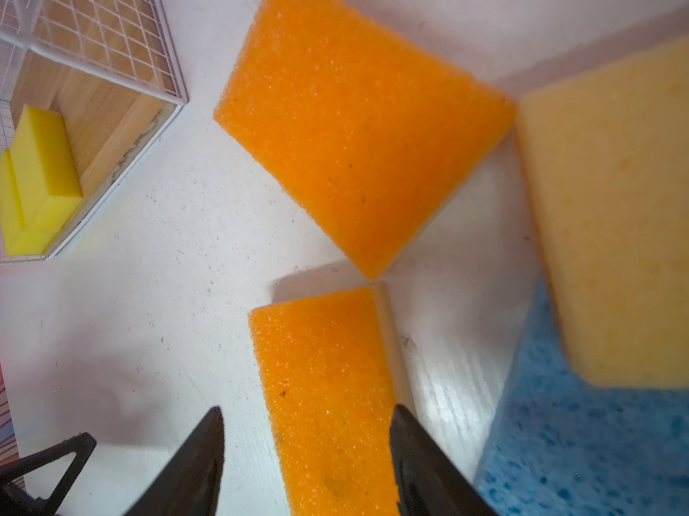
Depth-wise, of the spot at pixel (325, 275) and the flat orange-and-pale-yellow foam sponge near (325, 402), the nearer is the flat orange-and-pale-yellow foam sponge near (325, 402).
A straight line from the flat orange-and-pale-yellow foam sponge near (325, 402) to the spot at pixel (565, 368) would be 84mm long.
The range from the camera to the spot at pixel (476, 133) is 98mm.
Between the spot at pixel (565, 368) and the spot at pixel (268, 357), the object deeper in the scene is the spot at pixel (268, 357).
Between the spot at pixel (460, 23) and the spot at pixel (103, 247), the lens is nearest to the spot at pixel (460, 23).
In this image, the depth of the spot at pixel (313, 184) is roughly 126mm.
